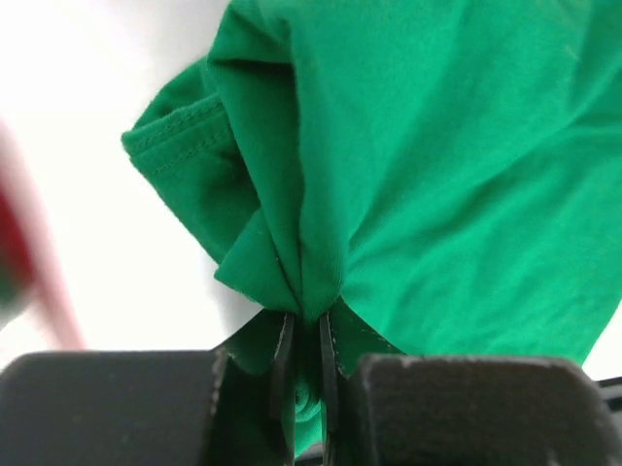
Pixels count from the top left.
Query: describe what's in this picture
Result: A dark two-jaw gripper pinches a bunched green cloth above a white surface, with a blurry red and green object at the left edge.
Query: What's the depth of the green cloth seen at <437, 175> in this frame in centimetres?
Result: 16 cm
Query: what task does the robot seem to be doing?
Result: Picking up or moving a cloth
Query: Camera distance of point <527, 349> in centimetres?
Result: 23 cm
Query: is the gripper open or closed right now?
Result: It's closed, with the fabric pinched between its fingers.
